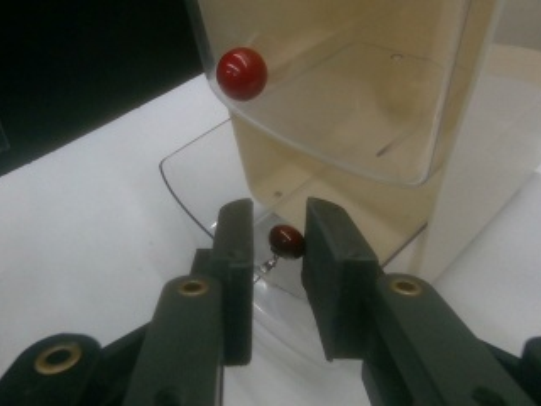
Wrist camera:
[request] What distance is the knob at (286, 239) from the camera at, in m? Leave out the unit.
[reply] 0.086
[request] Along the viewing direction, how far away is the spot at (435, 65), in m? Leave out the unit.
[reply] 0.092
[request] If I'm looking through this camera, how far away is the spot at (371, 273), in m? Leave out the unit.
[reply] 0.073
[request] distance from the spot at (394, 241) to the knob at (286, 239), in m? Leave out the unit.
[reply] 0.145
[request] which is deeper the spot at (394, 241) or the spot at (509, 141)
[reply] spot at (394, 241)
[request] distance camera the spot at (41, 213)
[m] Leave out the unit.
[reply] 0.291
